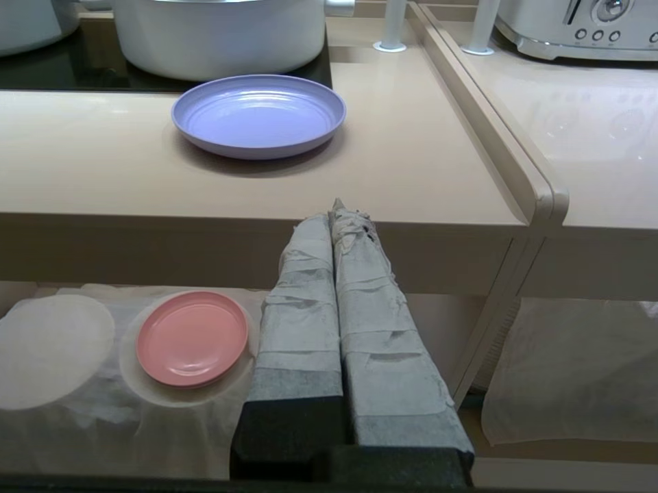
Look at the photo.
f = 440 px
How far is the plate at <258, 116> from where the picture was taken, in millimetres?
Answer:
Around 525mm.
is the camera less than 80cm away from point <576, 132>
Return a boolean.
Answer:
True
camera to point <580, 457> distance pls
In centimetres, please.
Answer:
Around 83.7cm.
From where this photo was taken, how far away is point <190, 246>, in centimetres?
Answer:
Around 39.3cm.
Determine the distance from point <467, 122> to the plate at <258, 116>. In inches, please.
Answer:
Around 9.9in.
